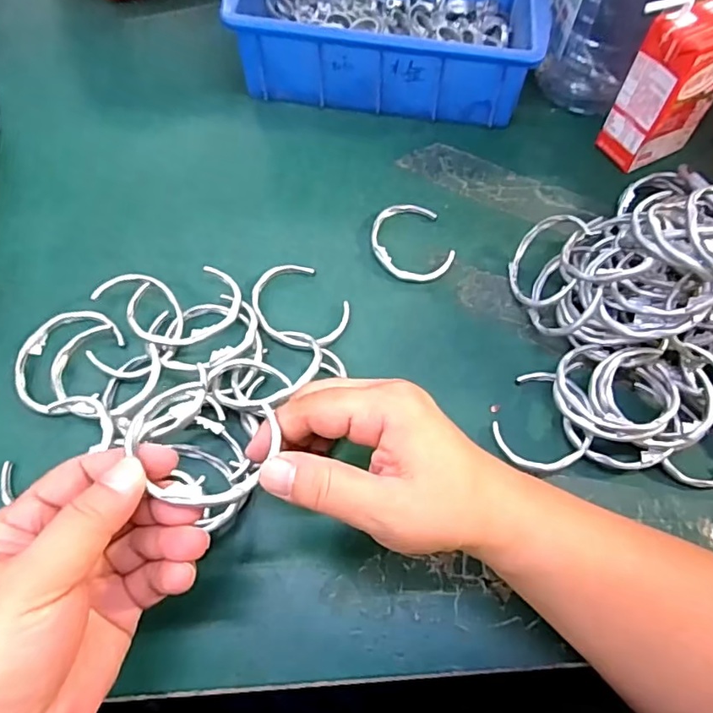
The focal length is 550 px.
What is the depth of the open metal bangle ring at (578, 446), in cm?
33.3
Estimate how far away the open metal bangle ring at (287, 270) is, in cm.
36.4
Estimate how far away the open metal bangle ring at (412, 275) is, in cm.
40.0
